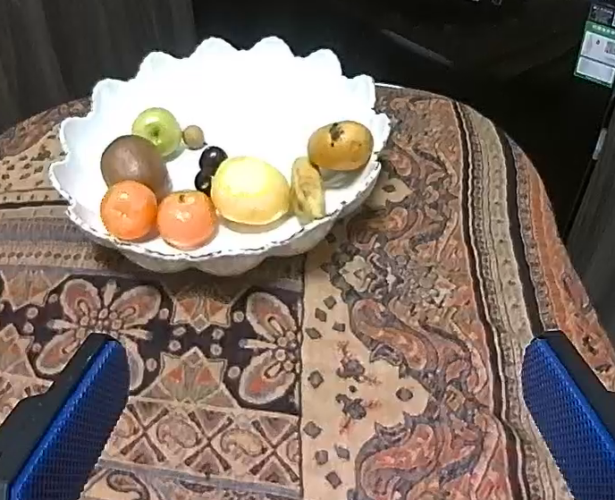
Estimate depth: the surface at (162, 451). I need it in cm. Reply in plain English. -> The camera sees the surface at (162, 451) at a depth of 32.3 centimeters.
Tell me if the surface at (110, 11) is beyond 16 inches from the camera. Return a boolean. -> True
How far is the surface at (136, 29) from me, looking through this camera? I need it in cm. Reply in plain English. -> The depth of the surface at (136, 29) is 72.5 centimeters.
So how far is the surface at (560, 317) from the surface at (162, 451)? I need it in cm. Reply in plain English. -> Between the surface at (560, 317) and the surface at (162, 451), the distance is 28.7 centimeters.
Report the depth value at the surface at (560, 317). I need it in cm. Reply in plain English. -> The depth of the surface at (560, 317) is 37.0 centimeters.
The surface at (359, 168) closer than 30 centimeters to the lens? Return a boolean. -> False
